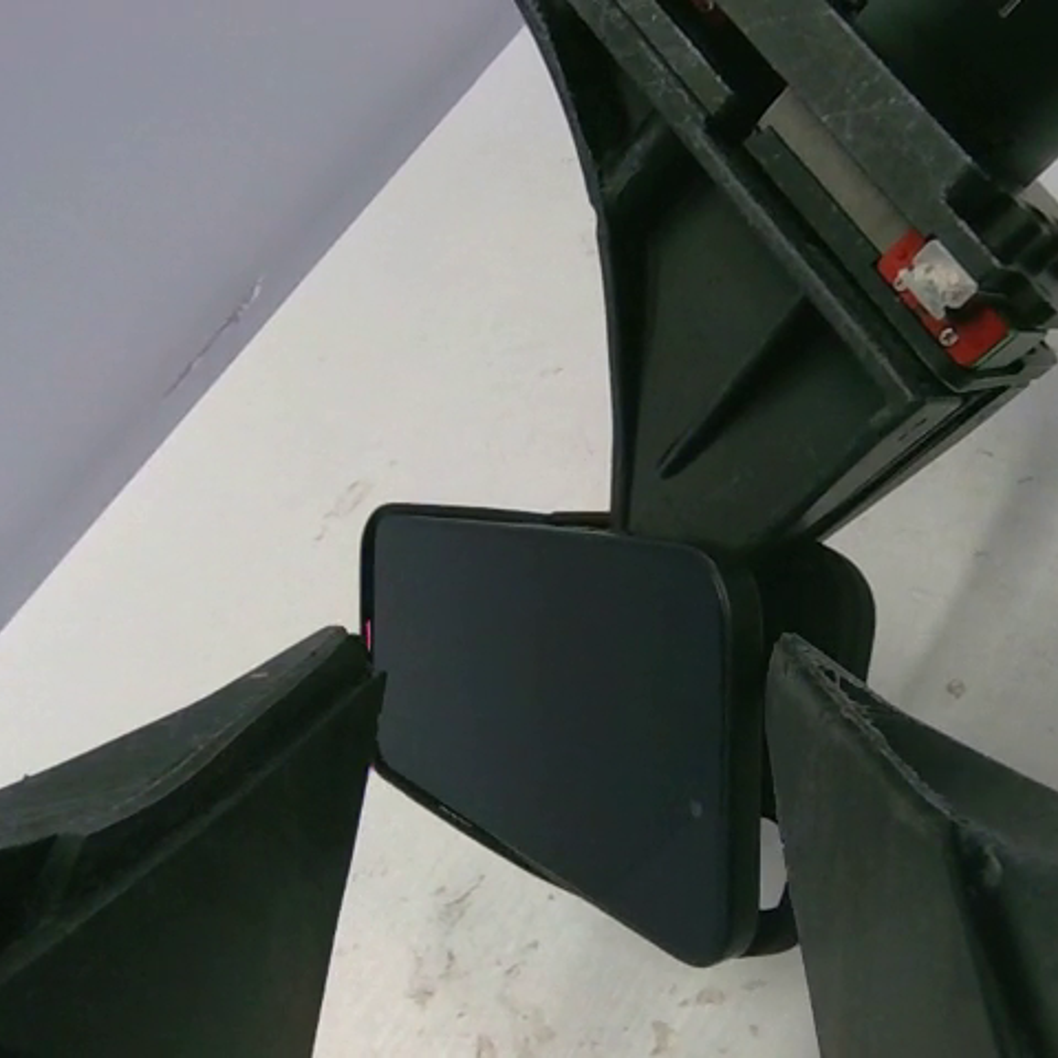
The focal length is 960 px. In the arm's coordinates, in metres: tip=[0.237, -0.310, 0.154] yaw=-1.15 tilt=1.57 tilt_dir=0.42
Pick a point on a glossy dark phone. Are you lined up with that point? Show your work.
Glossy dark phone: pixel (563, 638)
Spot straight below the gripper: (632, 720)
Offset right in the image ≈ -0.015 m
Offset up in the image ≈ 0.021 m
Image right, in the arm's axes = (cos(yaw), sin(yaw)) = (cos(-1.15), sin(-1.15)) = (0.408, -0.913)
Image up, in the arm's axes = (-sin(yaw), cos(yaw)) = (0.913, 0.408)
Move = offset right × image right + offset up × image up = -0.015 × (0.408, -0.913) + 0.021 × (0.913, 0.408) = (0.013, 0.022) m
Goal = tip + move = (0.237, -0.310) + (0.013, 0.022) = (0.250, -0.288) m
Length of the move = √(0.013² + 0.022²) = 0.026 m
Lined up (within 0.02 m)? 0.026 ≥ 0.02, so no
